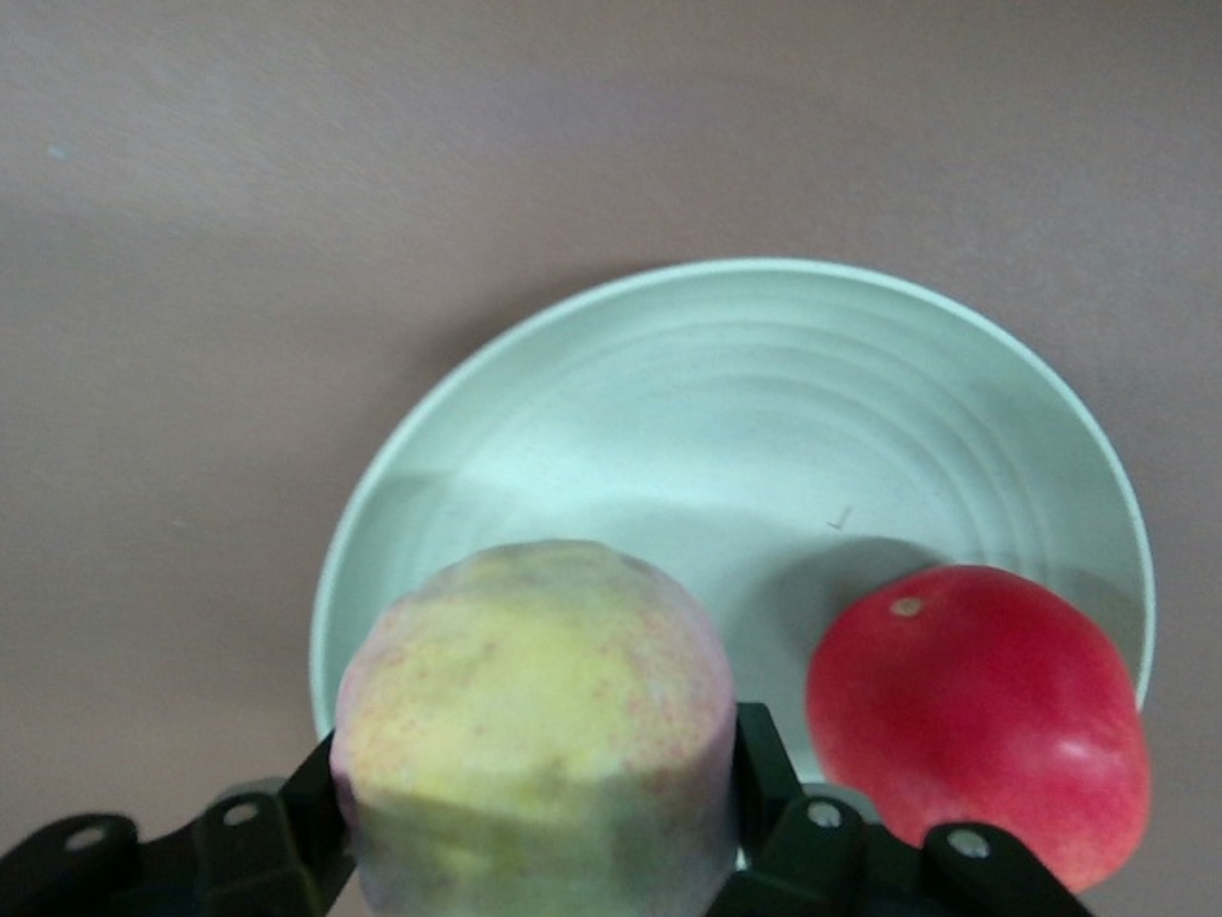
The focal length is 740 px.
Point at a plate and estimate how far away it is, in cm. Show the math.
Pixel: (787, 430)
Edge pixels: (362, 478), (1147, 552)
Size in pixels = sqrt((1147 - 362)^2 + (552 - 478)^2) = 788 px
True size: about 20.4 cm
Depth = focal length * true size / size in pixels = 740 * 20.4 / 788 = 19.2 cm
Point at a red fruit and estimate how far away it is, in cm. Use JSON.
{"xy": [969, 698], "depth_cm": 16.1}
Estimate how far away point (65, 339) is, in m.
0.194
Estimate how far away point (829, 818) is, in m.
0.108
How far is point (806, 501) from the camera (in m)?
0.210
